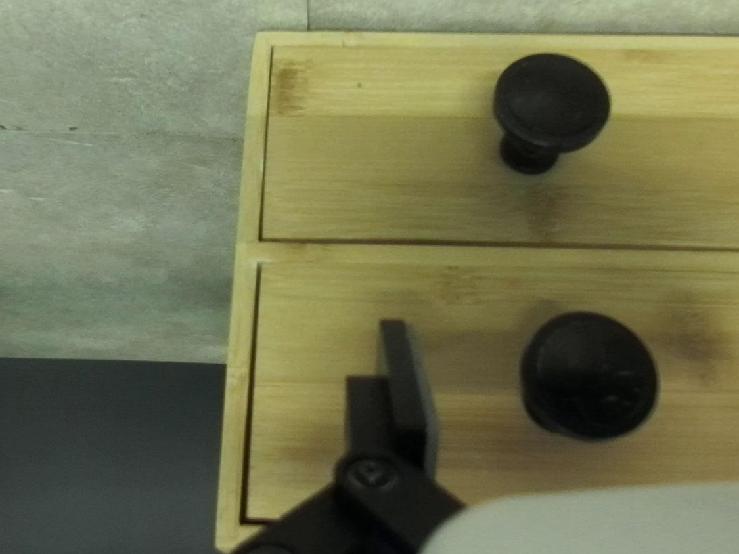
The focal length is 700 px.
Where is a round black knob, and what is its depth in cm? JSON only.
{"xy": [550, 89], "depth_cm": 18.6}
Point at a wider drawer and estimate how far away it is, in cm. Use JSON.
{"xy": [387, 173], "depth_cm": 20.6}
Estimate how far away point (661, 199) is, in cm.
20.1
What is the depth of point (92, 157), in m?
0.304
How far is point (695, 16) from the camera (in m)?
0.222
